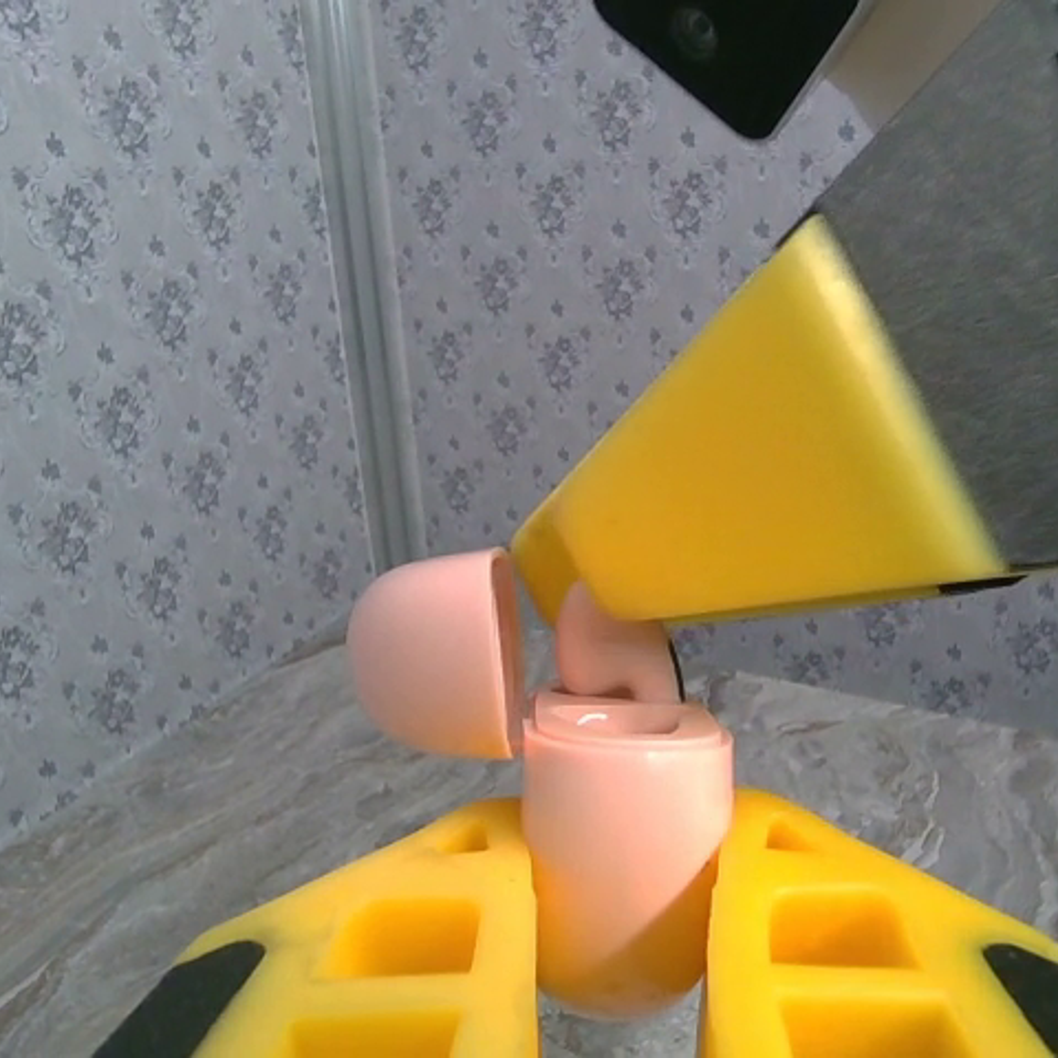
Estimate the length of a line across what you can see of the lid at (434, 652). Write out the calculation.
Actual span ~ 2.3 cm
Edges: (428, 560), (442, 752)
Span in pixels = sqrt((442 - 428)**2 + (752 - 560)**2) = 193 px
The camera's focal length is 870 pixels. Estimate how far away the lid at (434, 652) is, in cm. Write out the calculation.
Distance = focal length * actual span / span in pixels = 870 * 2.3 / 193 = 10.4 cm
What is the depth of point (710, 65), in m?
0.145
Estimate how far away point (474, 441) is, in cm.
82.0
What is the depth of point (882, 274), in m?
0.076
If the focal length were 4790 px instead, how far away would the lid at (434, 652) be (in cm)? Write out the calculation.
Distance = focal length * actual span / span in pixels = 4790 * 2.3 / 193 = 57.1 cm
